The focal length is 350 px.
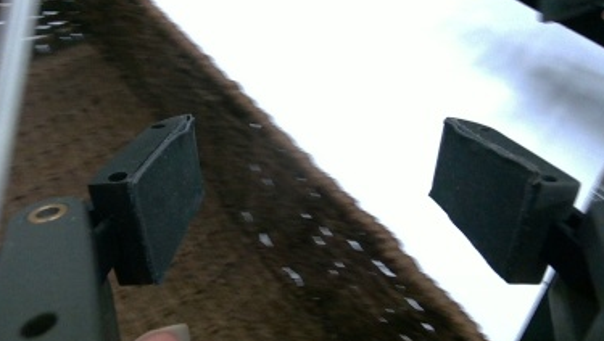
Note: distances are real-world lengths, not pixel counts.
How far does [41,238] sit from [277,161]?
0.108m

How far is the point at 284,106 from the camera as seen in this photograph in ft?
1.063

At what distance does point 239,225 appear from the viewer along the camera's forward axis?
248 mm

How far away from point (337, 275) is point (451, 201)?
90 mm

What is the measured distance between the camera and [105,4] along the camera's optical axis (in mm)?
239

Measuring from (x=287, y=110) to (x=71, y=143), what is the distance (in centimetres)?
17.6

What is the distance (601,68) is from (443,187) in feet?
1.722

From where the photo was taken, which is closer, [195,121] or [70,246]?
[70,246]

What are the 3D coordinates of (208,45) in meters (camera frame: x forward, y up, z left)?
(0.350, 0.125, 0.094)

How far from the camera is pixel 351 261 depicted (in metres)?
0.159

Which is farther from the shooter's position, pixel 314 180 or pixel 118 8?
pixel 118 8

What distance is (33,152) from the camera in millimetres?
251

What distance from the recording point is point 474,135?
9.6 centimetres

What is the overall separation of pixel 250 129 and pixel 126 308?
136mm

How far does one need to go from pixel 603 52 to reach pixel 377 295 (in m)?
0.565

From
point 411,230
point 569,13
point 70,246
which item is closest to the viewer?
point 70,246

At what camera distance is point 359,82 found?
36.3 centimetres

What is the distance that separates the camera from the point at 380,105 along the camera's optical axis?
35.0 cm

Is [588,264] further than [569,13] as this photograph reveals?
No

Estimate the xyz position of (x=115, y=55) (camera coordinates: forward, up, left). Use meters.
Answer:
(0.294, 0.098, 0.159)

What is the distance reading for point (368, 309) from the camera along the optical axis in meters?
0.170

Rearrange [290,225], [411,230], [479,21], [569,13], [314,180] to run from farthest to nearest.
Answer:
[479,21], [569,13], [411,230], [290,225], [314,180]

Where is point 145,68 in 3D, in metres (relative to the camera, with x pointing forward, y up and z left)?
(0.245, 0.072, 0.110)
